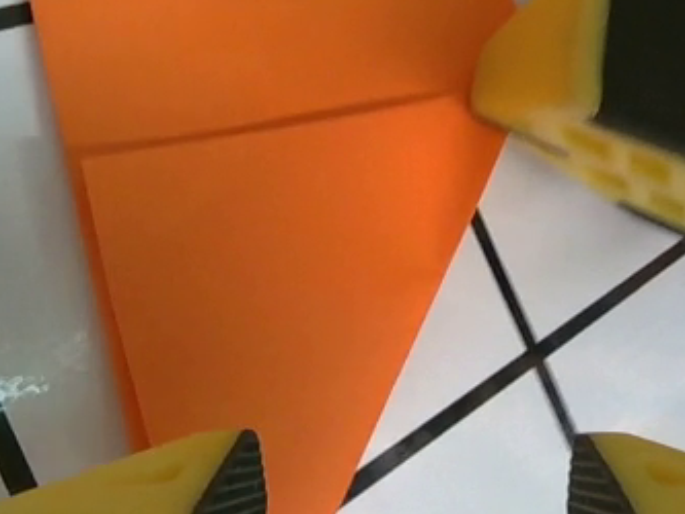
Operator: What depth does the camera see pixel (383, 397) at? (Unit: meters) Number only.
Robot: 0.160
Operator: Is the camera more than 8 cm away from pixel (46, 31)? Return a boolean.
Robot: true
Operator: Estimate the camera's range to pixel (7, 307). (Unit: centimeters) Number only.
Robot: 13.2
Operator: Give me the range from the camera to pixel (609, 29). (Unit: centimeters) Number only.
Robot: 12.6
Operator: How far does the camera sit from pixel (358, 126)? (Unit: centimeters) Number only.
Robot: 16.5
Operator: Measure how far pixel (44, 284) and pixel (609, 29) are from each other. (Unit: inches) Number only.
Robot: 3.9
